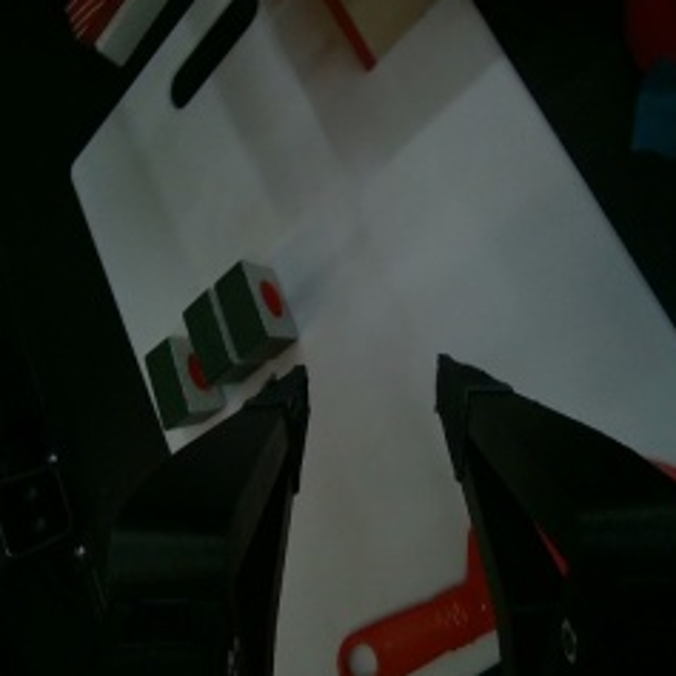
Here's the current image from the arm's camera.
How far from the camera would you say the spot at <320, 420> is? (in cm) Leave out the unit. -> 27.1
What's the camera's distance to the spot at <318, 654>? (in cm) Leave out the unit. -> 26.5
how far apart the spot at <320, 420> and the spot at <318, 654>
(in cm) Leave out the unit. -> 10.3
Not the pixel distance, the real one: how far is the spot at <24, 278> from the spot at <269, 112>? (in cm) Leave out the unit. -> 23.8
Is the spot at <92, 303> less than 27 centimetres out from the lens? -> no
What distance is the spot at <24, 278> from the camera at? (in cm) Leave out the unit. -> 36.8
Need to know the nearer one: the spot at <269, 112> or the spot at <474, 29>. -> spot at <474, 29>
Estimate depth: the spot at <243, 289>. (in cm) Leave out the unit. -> 25.2
